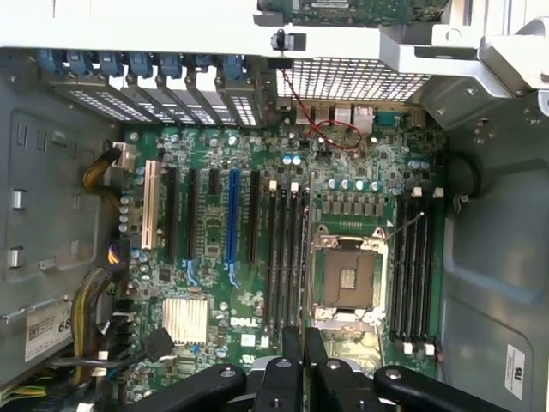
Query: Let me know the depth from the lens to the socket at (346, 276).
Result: 33.3 cm
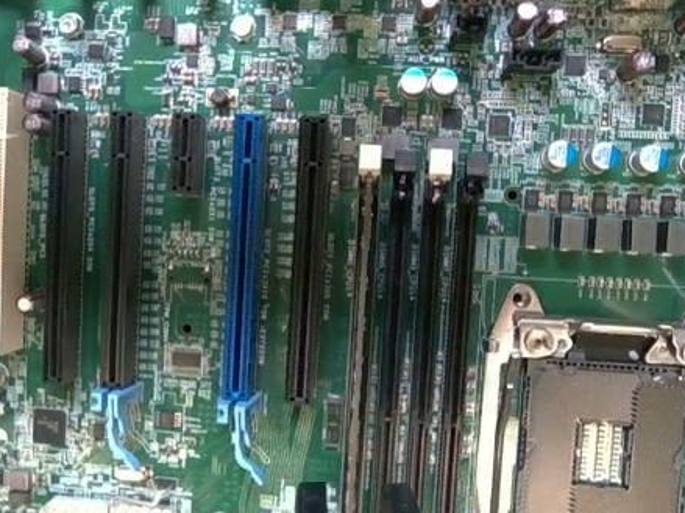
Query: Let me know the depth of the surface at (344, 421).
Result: 20.1 cm
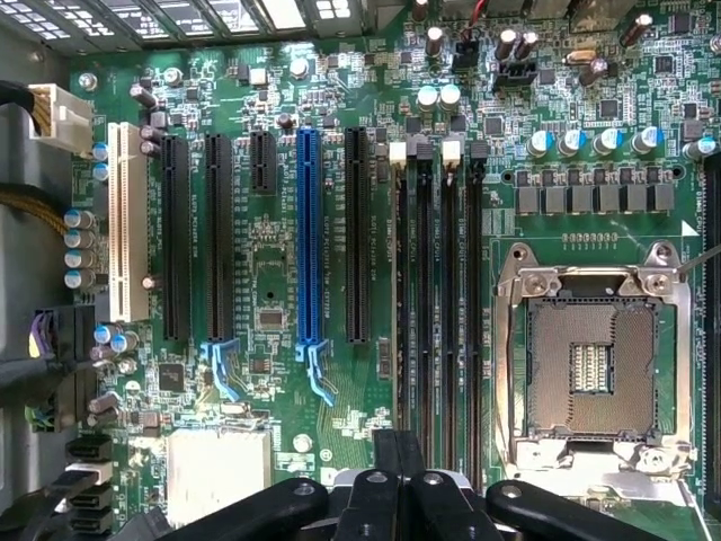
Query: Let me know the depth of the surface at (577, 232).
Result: 18.2 cm
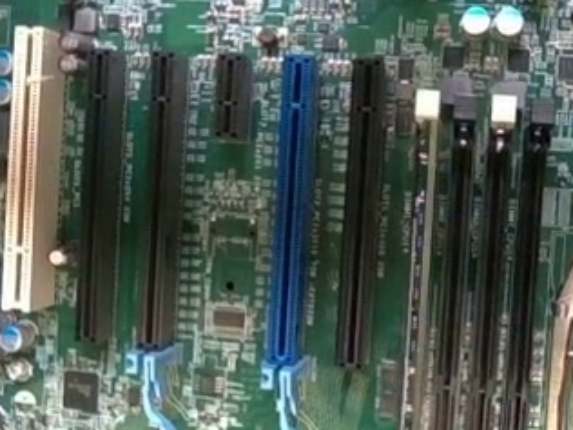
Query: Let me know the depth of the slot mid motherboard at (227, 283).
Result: 22.4 cm
